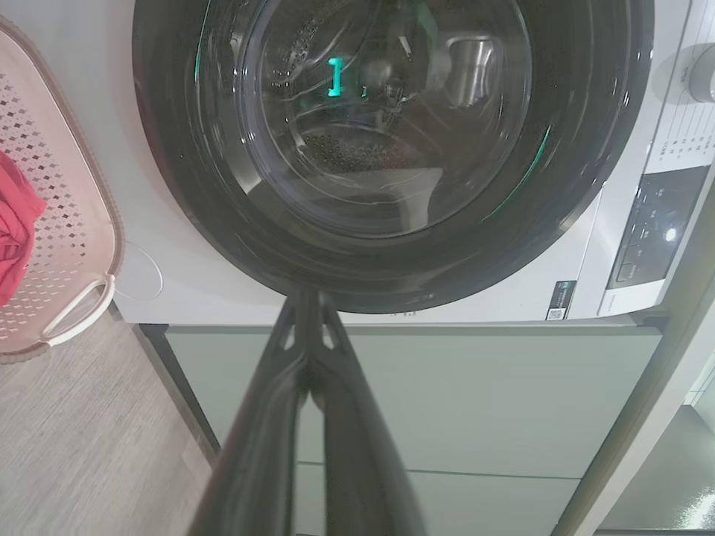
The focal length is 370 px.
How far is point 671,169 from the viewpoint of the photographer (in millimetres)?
441

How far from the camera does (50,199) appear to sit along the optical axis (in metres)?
0.435

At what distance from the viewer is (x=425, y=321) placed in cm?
56.5

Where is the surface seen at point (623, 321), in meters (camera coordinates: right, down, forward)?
(0.395, 0.080, 0.572)

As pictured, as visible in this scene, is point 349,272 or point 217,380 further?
point 217,380

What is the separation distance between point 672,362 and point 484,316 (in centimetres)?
30.2

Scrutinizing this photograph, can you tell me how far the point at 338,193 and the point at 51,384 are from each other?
521mm

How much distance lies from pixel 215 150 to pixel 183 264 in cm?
21.1

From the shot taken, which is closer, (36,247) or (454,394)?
(36,247)

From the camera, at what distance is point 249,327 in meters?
0.629

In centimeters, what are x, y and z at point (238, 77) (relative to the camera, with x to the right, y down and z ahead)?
(-13.5, -21.9, 41.1)

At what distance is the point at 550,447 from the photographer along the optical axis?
0.736m

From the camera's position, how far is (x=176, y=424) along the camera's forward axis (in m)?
0.823

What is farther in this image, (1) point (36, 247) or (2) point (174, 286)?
(2) point (174, 286)

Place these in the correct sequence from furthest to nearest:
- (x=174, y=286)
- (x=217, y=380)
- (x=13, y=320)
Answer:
(x=217, y=380)
(x=174, y=286)
(x=13, y=320)

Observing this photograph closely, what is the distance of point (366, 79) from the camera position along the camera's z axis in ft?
1.415

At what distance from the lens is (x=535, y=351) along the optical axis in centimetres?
60.1

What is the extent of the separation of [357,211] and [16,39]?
0.413 meters

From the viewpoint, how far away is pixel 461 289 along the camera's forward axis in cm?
48.3

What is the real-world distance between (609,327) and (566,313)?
0.088 meters

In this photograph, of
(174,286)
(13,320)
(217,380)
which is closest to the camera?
(13,320)

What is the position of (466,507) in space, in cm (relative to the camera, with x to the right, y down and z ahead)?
(27.1, 59.3, 89.6)

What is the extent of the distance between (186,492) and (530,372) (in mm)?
834
